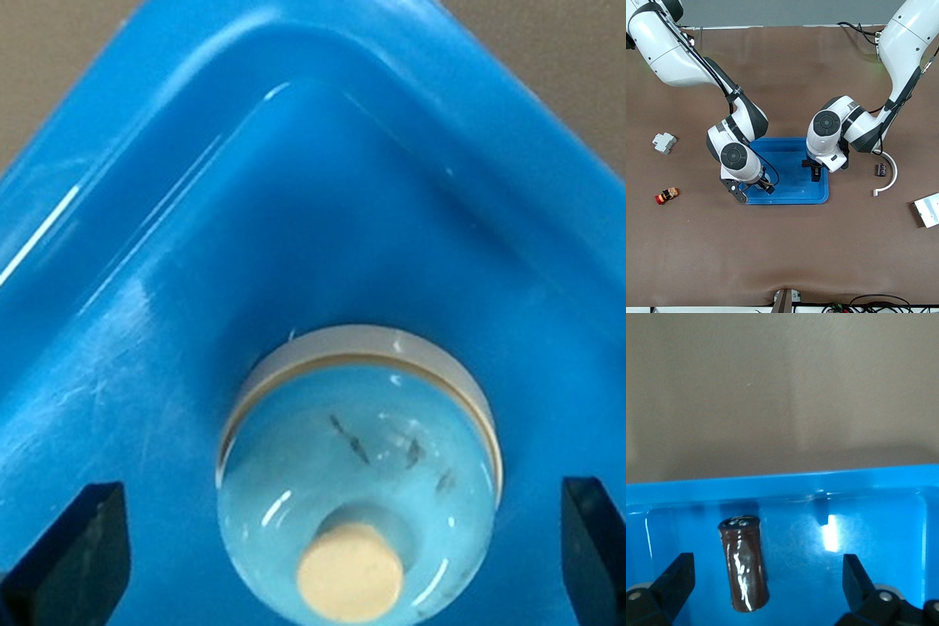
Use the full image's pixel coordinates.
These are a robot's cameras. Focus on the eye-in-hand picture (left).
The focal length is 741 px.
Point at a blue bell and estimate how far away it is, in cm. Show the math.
Pixel: (361, 480)
Edges: (216, 481), (502, 481)
Size in the image = 502 - 216 = 286 px
True size: about 5.9 cm
Distance from the camera = focal length * true size / size in the image = 741 * 5.9 / 286 = 15.3 cm
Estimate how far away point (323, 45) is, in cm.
13.0
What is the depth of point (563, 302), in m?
0.167
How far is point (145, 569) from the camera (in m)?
0.185
